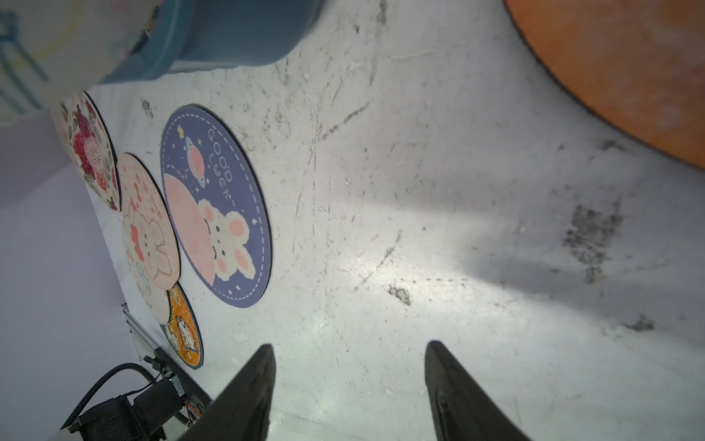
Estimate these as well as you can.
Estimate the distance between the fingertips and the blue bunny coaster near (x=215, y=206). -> 19.0 cm
